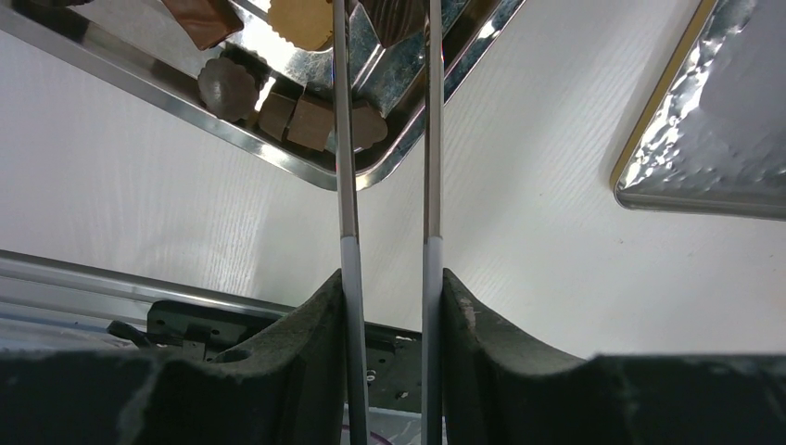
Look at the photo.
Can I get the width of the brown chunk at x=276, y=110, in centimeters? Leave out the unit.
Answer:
1.5
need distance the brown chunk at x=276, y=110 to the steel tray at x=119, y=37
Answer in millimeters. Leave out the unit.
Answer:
80
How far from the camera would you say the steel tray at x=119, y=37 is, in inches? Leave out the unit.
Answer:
7.5
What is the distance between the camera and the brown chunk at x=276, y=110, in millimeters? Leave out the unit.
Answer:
201
